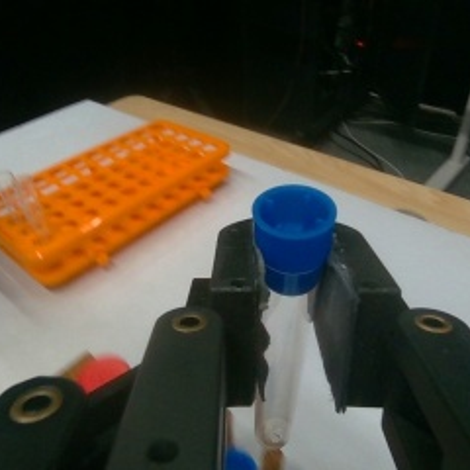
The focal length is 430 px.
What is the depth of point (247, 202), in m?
0.468
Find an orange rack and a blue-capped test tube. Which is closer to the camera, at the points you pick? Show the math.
Orange rack: at (75, 210), depth ≈ 38.7 cm
Blue-capped test tube: at (294, 210), depth ≈ 7.5 cm
Comparison: 7.5 < 38.7
Closer to the camera: blue-capped test tube
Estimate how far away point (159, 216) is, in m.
0.423
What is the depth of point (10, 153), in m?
0.574
